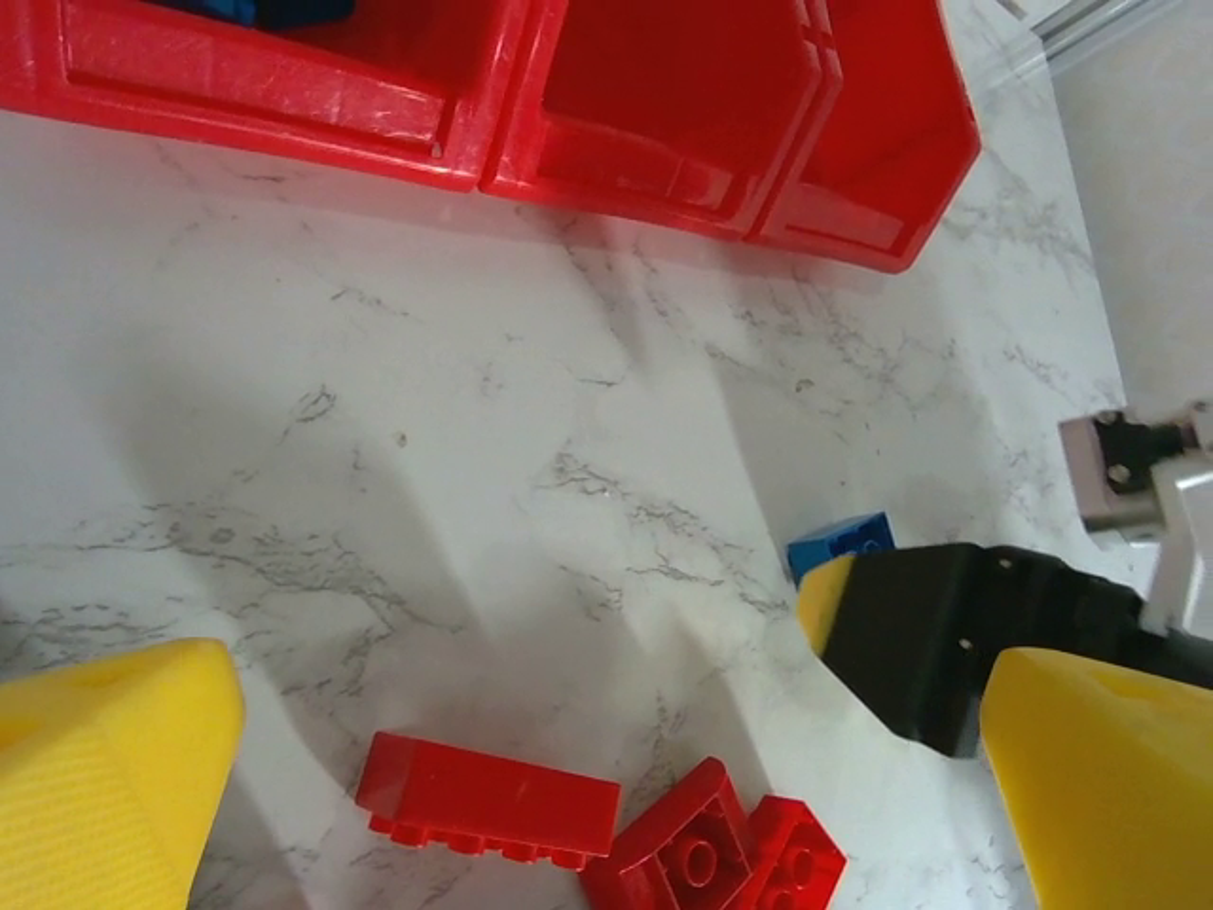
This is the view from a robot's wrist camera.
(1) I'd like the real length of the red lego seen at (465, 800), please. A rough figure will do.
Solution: About 69 millimetres
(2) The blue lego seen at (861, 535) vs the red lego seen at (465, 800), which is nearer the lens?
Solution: The red lego
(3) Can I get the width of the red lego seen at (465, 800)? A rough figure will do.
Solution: About 24 millimetres
